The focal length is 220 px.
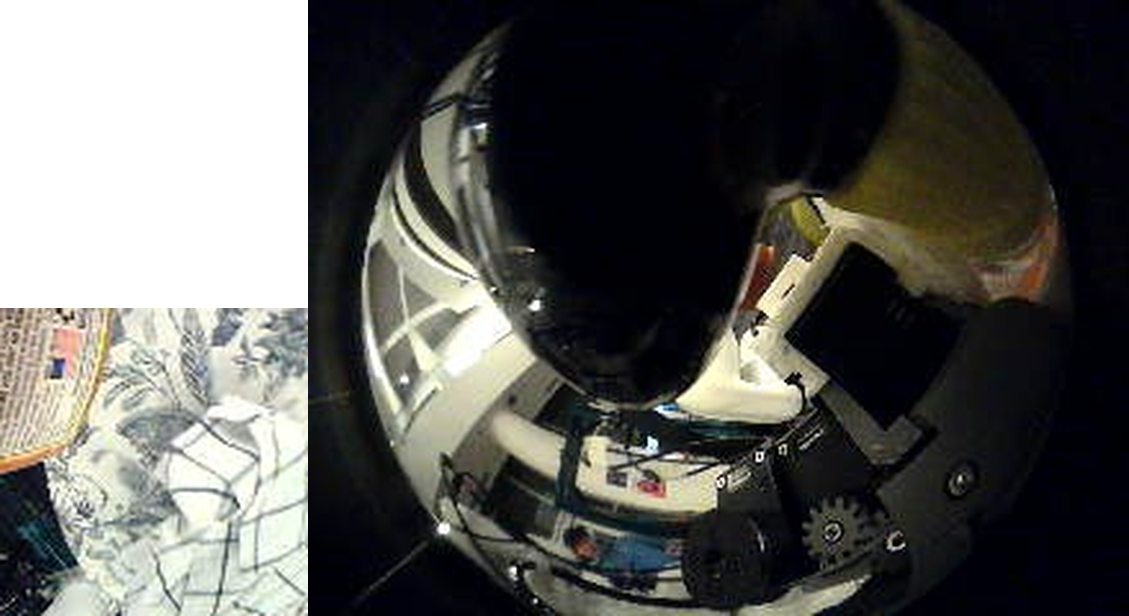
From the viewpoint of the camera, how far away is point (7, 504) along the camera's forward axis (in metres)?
0.412

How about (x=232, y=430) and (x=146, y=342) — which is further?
(x=146, y=342)

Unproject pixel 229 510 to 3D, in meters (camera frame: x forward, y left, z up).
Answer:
(0.186, -0.058, -0.041)

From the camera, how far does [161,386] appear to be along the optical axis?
0.236 metres

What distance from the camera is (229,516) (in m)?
0.193

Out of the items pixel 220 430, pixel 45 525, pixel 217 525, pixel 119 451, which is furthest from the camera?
pixel 45 525

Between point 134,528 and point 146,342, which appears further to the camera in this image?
point 134,528

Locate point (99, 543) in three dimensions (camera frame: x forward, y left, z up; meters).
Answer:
(0.321, 0.067, -0.116)

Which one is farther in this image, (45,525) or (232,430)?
(45,525)

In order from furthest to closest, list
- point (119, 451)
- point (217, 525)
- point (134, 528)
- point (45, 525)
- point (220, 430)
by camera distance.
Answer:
point (45, 525) → point (134, 528) → point (119, 451) → point (217, 525) → point (220, 430)

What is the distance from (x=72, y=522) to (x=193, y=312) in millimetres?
307

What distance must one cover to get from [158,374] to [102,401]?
7.2 cm

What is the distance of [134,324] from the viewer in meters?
0.213

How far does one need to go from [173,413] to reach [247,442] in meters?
0.088

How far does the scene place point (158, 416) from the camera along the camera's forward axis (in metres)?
0.248

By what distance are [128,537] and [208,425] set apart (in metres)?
0.179

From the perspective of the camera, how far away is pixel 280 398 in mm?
228

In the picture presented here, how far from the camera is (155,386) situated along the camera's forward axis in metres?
0.236

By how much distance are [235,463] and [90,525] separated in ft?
0.684

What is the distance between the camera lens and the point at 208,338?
212 millimetres

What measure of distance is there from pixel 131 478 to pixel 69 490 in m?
0.086

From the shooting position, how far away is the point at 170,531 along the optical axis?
22.3 centimetres

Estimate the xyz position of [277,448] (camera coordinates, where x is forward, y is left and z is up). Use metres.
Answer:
(0.190, -0.103, 0.002)
